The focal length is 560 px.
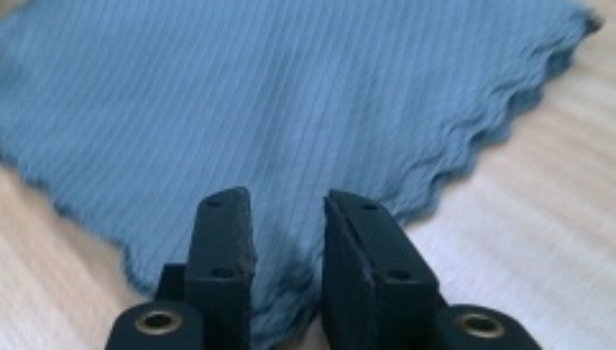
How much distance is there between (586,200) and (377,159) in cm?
4.6

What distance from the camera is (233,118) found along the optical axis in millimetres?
139

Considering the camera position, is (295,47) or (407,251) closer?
(407,251)

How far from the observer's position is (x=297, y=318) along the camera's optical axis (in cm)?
9.9

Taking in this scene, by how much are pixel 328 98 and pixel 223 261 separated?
7.6cm

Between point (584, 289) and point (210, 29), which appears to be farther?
point (210, 29)

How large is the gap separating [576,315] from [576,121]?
0.05m

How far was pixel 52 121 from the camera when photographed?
141mm

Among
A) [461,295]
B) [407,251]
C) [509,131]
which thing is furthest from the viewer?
[509,131]

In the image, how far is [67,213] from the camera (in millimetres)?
126

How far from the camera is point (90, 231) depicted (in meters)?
0.12

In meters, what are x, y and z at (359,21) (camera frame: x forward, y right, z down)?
(0.156, 0.013, -0.041)

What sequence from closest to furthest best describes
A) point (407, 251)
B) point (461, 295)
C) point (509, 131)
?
point (407, 251)
point (461, 295)
point (509, 131)

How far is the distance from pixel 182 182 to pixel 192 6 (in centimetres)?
6.5

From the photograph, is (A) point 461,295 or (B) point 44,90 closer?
(A) point 461,295

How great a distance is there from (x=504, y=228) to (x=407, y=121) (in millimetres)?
33

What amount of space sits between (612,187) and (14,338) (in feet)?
0.44

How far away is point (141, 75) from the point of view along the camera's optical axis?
0.15m

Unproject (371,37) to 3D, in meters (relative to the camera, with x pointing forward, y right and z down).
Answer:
(0.153, 0.016, -0.036)

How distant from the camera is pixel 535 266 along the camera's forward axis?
0.391 feet

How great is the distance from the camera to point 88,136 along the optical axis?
13.8 cm

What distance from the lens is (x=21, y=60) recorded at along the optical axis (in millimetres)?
150

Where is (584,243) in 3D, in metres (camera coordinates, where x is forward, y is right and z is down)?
(0.122, 0.057, 0.015)
